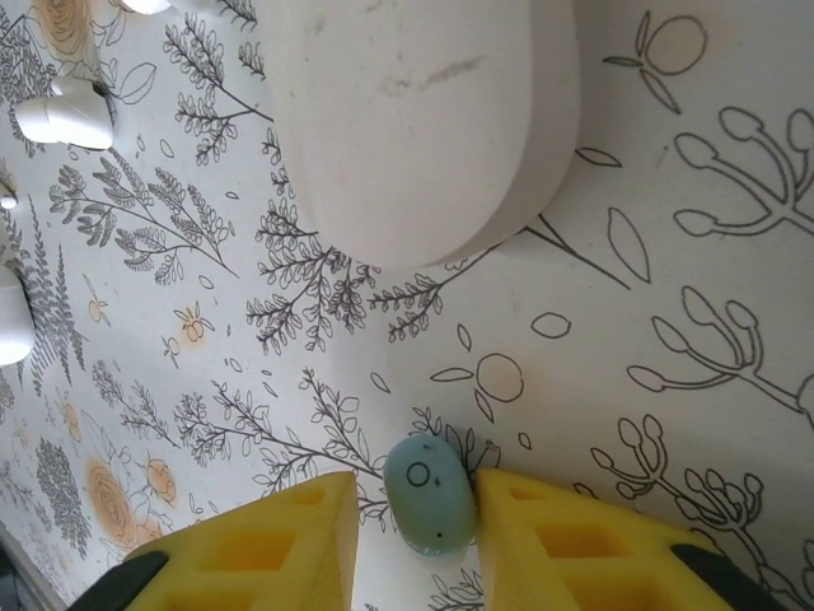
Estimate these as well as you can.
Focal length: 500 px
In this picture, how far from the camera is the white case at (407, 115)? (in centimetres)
Measured from the camera, the white case at (407, 115) is 5.8 cm away.
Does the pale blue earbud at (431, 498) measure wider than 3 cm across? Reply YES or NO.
NO
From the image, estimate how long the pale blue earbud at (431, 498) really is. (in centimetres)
Along its longest axis, the pale blue earbud at (431, 498) measures 2.1 cm.
